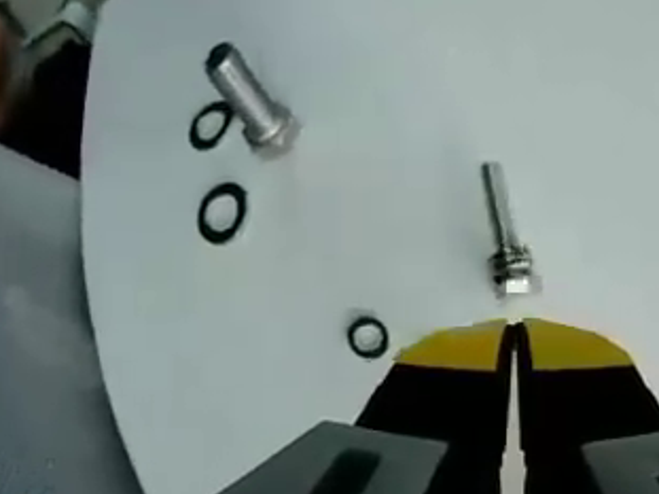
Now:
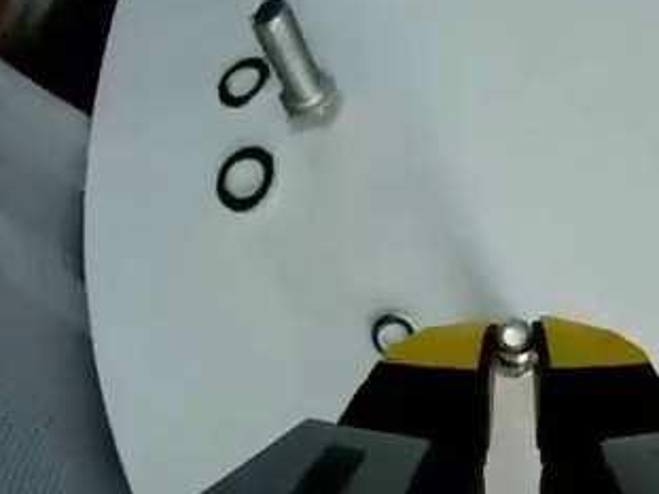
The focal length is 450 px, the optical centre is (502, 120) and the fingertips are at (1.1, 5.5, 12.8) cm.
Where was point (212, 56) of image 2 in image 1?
[181, 105]
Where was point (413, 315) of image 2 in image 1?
[385, 316]
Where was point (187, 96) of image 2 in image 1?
[163, 144]
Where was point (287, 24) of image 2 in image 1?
[236, 66]
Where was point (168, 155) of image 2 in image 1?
[153, 199]
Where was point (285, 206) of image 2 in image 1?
[258, 234]
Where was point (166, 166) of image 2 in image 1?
[152, 209]
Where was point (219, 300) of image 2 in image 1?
[212, 327]
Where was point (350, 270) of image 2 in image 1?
[323, 282]
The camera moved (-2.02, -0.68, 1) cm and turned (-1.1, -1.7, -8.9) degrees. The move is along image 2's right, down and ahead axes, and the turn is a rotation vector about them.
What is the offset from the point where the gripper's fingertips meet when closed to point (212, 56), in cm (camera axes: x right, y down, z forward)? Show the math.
In image 1: (181, 105)
Lens distortion: too large to triangulate
Estimated depth ≈ 24.2 cm
Right of the camera ≈ -18.6 cm
Down from the camera ≈ -4.1 cm
Offset = (right, down, depth) - fingertips = (-18.6, -4.1, 24.2) - (1.1, 5.5, 12.8) = (-19.7, -9.6, 11.4) cm
If I closed now, would that point be between the fingertips? no
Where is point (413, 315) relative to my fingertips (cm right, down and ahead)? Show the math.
In image 1: (385, 316)
Lens distortion: too large to triangulate
Estimated depth ≈ 16.3 cm
Right of the camera ≈ -3.5 cm
Down from the camera ≈ 7.7 cm
Offset = (right, down, depth) - fingertips = (-3.5, 7.7, 16.3) - (1.1, 5.5, 12.8) = (-4.6, 2.2, 3.5) cm
If I closed now, would that point be between the fingertips? no
